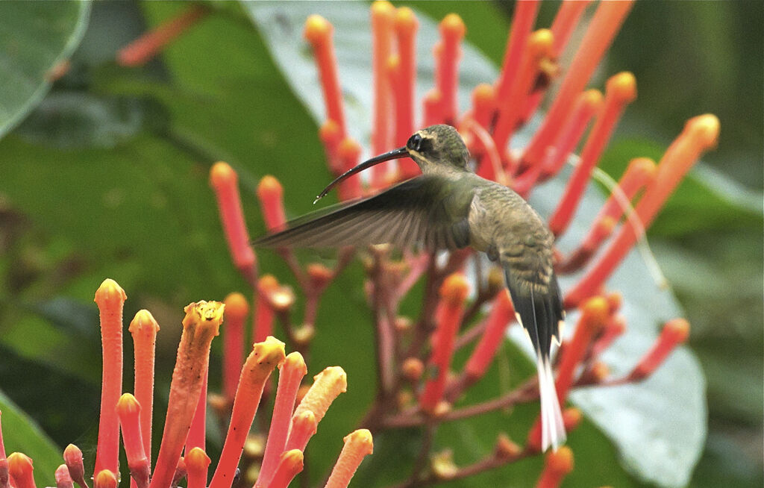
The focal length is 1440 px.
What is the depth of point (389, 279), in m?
0.615
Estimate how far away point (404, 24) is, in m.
0.592
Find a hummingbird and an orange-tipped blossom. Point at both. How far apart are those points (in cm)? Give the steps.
Hummingbird: at (452, 227), depth ≈ 50.5 cm
Orange-tipped blossom: at (110, 373), depth ≈ 43.4 cm
Offset in the image plane ≈ 11.6 cm
Depth offset = 50.5 - 43.4 = 7.1 cm
Distance = sqrt(offset in the image plane^2 + depth offset^2) = sqrt(11.6^2 + 7.1^2) = 13.6 cm
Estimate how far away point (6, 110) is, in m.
0.546
